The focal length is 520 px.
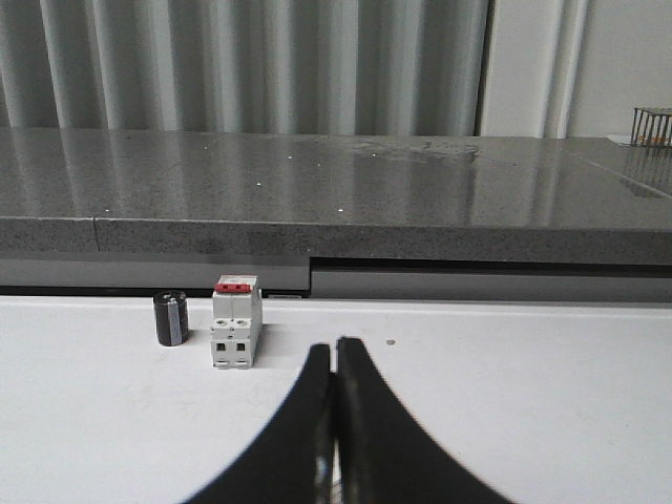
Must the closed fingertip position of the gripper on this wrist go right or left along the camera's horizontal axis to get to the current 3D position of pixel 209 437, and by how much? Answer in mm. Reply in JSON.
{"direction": "left", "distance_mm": 93}

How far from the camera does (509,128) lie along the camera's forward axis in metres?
1.10

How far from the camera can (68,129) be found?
1.10m

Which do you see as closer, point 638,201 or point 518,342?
point 518,342

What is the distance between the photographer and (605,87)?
1.06m

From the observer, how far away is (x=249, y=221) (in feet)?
1.83

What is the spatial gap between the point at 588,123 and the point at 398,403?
1.16 metres

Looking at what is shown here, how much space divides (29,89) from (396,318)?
1.00 metres

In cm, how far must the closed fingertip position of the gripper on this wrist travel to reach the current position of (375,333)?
40.5

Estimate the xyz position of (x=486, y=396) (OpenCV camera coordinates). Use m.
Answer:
(0.127, 0.129, 0.429)

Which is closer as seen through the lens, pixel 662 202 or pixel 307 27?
pixel 662 202

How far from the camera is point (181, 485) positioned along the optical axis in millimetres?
340

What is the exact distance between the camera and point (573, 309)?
57.0 cm

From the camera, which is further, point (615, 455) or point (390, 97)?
point (390, 97)

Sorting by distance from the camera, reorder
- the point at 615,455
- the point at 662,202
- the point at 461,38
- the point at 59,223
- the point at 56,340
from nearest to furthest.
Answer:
the point at 615,455 → the point at 56,340 → the point at 59,223 → the point at 662,202 → the point at 461,38

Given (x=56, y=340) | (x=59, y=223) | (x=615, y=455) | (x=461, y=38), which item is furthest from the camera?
(x=461, y=38)

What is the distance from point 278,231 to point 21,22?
2.923 ft

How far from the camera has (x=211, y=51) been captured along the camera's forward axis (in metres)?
1.08

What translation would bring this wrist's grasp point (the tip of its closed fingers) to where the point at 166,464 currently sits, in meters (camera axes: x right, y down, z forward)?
(-0.117, 0.122, 0.240)

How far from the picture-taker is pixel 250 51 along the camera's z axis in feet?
3.56

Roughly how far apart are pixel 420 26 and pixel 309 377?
3.406ft

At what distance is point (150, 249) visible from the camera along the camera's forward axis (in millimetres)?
567

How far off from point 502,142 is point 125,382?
83.2cm

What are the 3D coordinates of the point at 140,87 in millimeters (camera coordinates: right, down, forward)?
(-413, -327, 1119)

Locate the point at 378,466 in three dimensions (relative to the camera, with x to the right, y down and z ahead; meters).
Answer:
(0.006, 0.030, 0.068)

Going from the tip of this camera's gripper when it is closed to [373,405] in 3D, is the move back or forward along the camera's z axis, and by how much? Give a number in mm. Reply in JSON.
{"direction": "back", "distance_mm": 32}

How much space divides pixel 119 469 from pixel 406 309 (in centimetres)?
31.9
